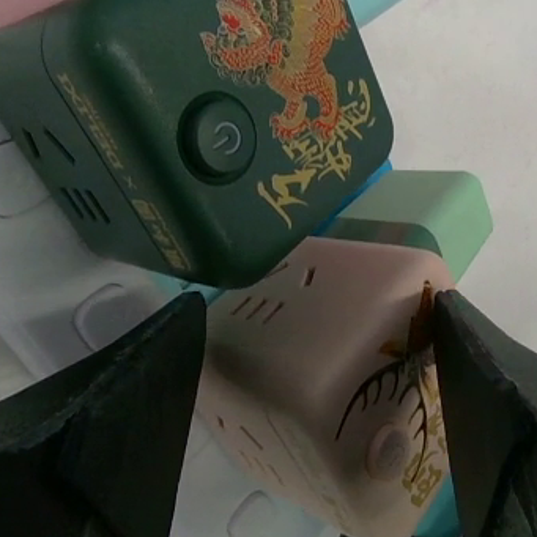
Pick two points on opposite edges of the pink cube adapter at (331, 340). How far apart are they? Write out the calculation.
Physical size ≈ 6.7 cm
Opposite edges: (314, 514), (342, 242)
Apparent size = √((342 − 314)² + (514 − 242)²) = 273 px
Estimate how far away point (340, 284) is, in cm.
13.5
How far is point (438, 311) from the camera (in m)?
0.135
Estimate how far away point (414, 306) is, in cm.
13.5
